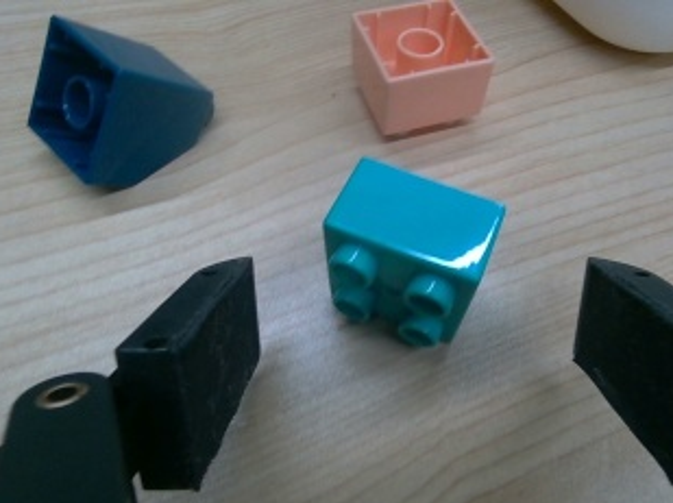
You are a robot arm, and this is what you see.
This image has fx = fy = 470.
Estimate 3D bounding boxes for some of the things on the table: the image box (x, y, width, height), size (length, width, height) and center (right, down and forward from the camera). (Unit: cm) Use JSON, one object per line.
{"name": "teal toy block", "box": [322, 159, 183, 187], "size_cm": [3.1, 2.4, 3.2], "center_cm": [1.5, 0.4, 10.4]}

